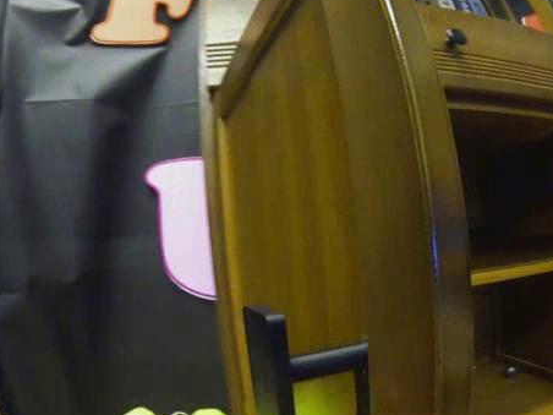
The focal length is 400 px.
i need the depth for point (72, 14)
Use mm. 645
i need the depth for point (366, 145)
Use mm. 127
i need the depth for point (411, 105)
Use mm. 107
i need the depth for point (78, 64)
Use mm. 641
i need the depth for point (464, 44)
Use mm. 387
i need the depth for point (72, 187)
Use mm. 601
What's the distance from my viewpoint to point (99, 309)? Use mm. 615
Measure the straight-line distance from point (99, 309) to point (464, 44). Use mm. 711
